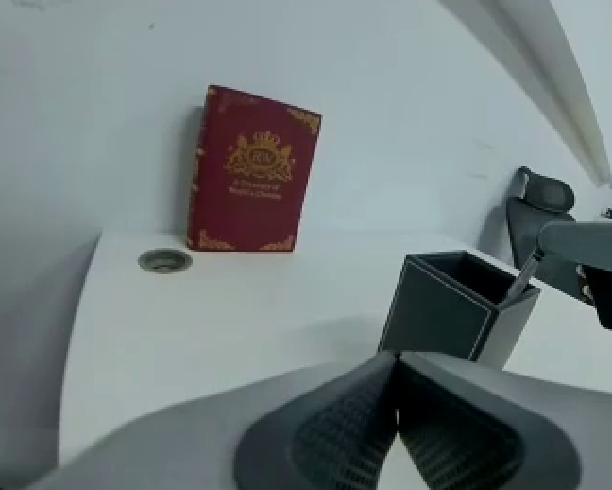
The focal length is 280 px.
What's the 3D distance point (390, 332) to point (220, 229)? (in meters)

about 0.279 m

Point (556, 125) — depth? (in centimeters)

about 95.2 cm

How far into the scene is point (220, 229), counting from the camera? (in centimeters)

about 41.3 cm

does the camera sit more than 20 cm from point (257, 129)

yep

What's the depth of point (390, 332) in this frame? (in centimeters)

about 23.1 cm

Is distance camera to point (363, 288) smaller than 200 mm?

nope

